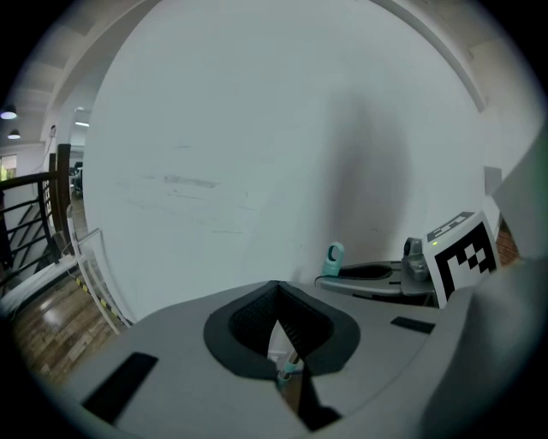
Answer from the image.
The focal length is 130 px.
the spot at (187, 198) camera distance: 0.25 meters
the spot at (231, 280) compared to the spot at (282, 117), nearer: the spot at (282, 117)
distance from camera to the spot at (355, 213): 0.26 meters
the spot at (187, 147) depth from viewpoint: 0.23 meters
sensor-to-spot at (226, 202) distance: 0.26 meters
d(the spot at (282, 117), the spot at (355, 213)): 0.25 meters
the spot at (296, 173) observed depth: 0.24 meters
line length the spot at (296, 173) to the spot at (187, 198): 0.24 meters
